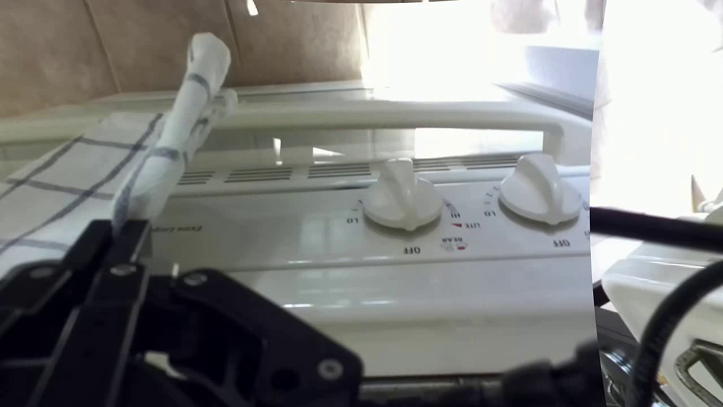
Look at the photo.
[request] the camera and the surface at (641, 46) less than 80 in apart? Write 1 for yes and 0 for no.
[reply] 1
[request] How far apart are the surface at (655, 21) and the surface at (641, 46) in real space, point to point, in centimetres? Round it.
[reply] The distance is about 5 cm.
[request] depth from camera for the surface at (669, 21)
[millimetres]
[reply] Looks like 824 mm.
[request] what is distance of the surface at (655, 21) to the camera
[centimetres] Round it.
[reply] 83 cm, roughly.
